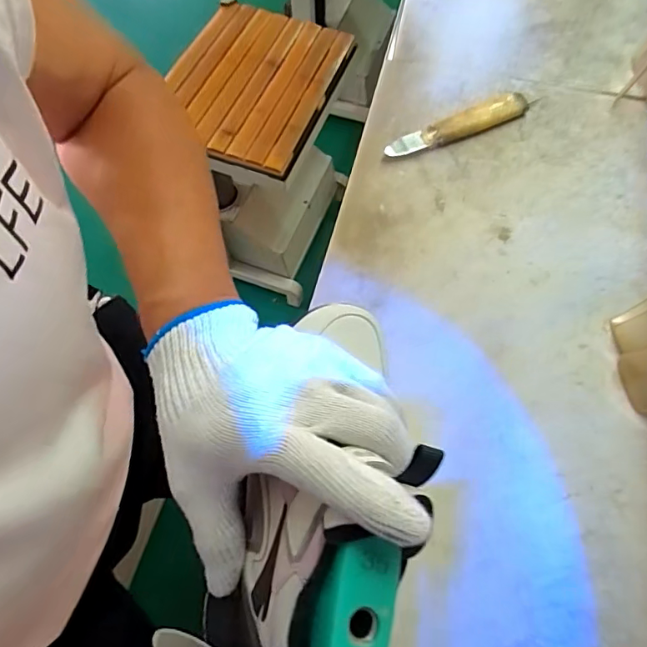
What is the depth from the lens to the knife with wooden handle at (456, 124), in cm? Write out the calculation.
Opposite edges: (385, 155), (526, 98)
Actual size parallel to the image plane ≈ 15.5 cm
Size in pixels = √((526 − 385)² + (155 − 98)²) = 152 px
Focal length ≈ 500 px
Distance = focal length × actual size ÷ size in pixels = 500 × 15.5 ÷ 152 = 51.0 cm
